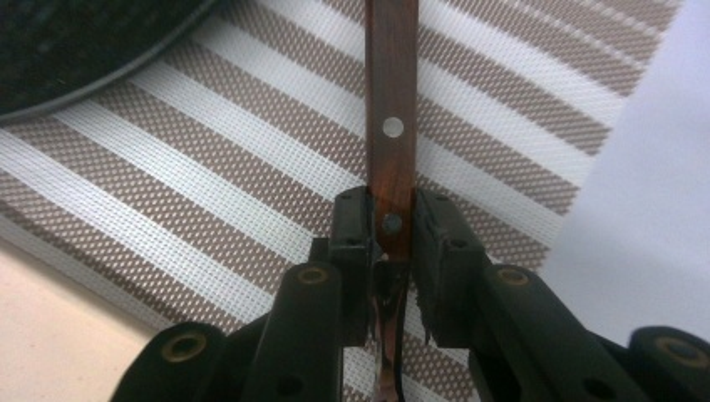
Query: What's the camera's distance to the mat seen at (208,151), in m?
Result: Close to 0.117 m.
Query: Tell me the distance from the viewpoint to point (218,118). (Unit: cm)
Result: 11.8 cm from the camera.
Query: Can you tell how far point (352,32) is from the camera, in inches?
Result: Roughly 4.8 in from the viewpoint.
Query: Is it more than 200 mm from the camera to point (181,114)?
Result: No
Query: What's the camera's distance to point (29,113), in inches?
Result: 3.7 in from the camera.
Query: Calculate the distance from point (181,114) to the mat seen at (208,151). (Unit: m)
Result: ~0.015 m
